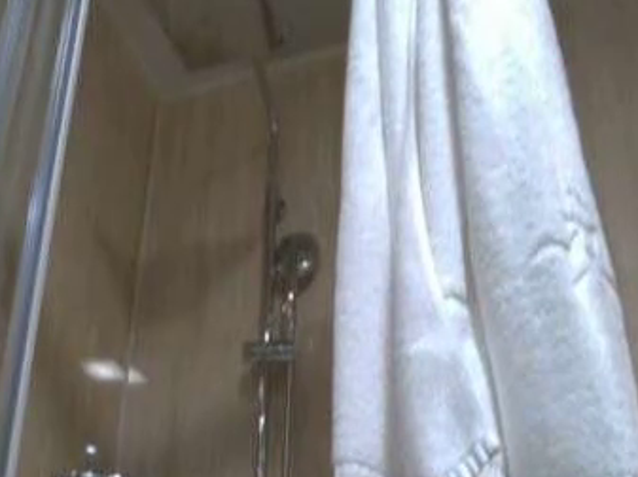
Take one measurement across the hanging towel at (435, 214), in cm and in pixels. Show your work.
True span ≈ 22.2 cm
Opposite edges: (338, 233), (589, 185)
Span in pixels = √((589 - 338)² + (233 - 185)²) = 256 px
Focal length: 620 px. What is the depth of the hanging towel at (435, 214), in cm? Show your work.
Depth = focal length · true span / span in pixels = 620 · 22.2 / 256 = 53.8 cm
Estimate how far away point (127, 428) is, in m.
1.348
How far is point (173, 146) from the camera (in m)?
1.544
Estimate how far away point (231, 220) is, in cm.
140.2
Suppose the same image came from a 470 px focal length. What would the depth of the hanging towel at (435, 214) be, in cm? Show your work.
Depth = focal length · true span / span in pixels = 470 · 22.2 / 256 = 40.8 cm
